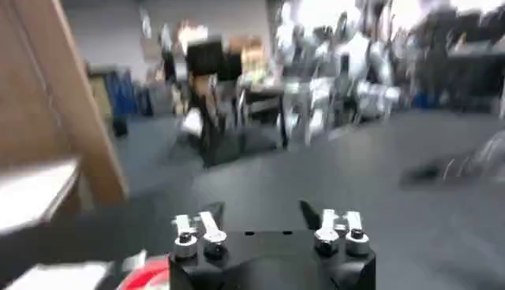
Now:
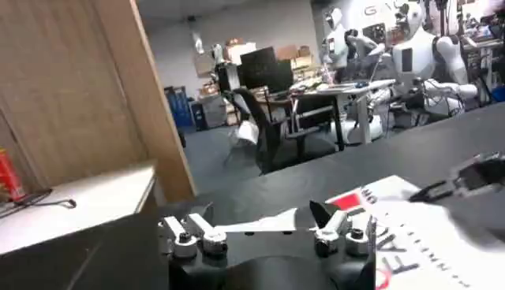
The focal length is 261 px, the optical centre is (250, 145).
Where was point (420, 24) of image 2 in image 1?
[357, 30]
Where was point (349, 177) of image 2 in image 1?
[270, 183]
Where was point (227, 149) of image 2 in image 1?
[173, 139]
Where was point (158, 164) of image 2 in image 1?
[84, 158]
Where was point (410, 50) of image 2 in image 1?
[348, 53]
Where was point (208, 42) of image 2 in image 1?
[158, 23]
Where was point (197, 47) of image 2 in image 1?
[144, 30]
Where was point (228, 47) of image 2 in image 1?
[179, 30]
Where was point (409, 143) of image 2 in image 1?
[331, 147]
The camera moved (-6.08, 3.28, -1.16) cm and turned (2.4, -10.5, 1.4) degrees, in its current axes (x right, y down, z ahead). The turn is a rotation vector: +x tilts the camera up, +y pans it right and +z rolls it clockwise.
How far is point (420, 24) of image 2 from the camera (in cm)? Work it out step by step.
Match in image 1: (357, 30)
Lens distortion: small
Corrected for the turn = (357, 30) rotated by (-2.4, 10.5, -1.4) degrees = (412, 29)
Parallax in x = 412 − 420 = -8 px, too small to triangulate
Estimated depth ≈ 192.9 cm
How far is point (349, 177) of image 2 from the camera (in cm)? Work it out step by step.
Match in image 1: (270, 183)
Lens distortion: small
Corrected for the turn = (270, 183) rotated by (-2.4, 10.5, -1.4) degrees = (321, 195)
Parallax in x = 321 − 349 = -28 px
Pixels from centre = 321 − 250 = 71 px
Depth = (focal length × move right − pixels from centre × move ahead) ÷ parallax = (261 × (-6.08) − 71 × (-1.16)) ÷ (-28) = (-1586.88 − (-82.36)) ÷ (-28) = -1504.52 ÷ (-28) = 53.7 cm
